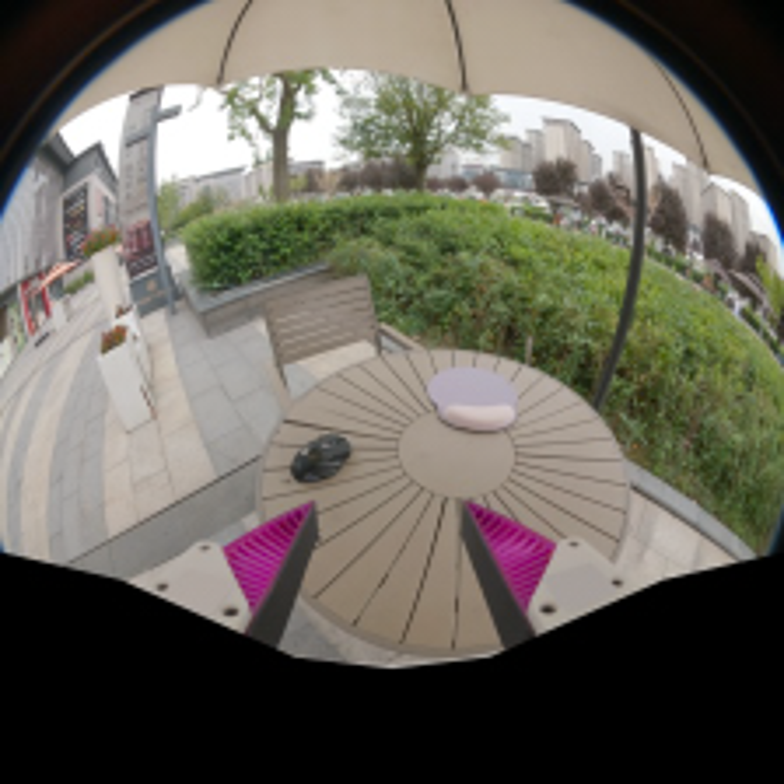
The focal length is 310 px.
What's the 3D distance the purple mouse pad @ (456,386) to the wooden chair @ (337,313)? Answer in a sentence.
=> Taking depth into account, the purple mouse pad @ (456,386) and the wooden chair @ (337,313) are 71.6 cm apart.
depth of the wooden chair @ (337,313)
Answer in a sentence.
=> The depth of the wooden chair @ (337,313) is 128.0 cm.
